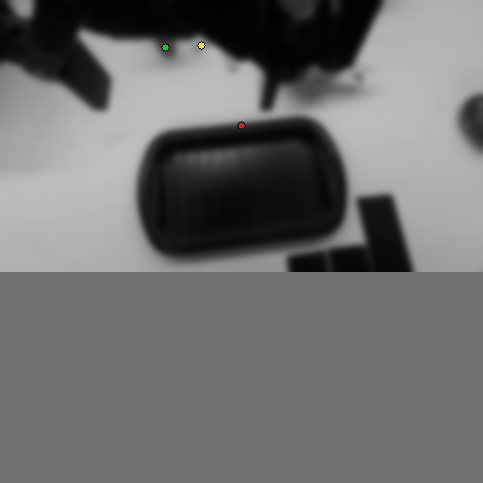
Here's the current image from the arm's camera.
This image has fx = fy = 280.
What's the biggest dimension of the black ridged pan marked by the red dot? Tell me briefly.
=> It's about 10.2 inches long.
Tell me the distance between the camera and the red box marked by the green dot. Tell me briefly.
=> It's about 16.8 inches away.
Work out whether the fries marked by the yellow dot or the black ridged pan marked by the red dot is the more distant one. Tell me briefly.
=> Probably the fries.
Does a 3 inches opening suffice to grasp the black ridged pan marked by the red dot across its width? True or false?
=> false
